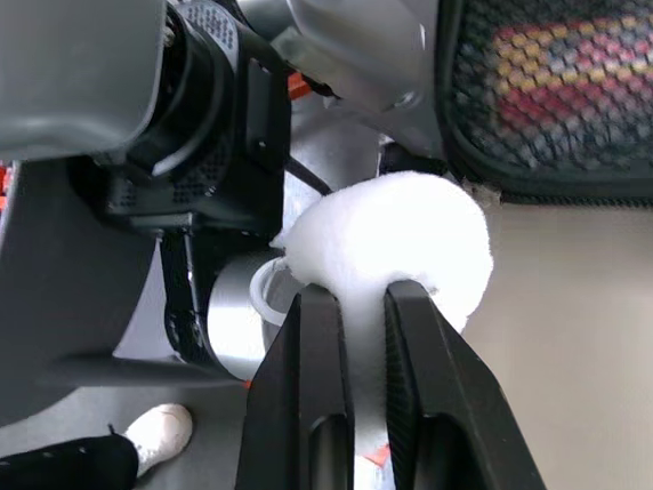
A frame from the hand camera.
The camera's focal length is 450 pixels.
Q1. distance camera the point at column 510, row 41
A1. 0.167 m

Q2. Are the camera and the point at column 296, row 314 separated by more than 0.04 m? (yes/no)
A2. yes

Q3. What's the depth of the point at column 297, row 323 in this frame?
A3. 0.076 m

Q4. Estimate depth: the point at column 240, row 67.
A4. 0.192 m

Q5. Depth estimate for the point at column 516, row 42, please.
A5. 0.167 m

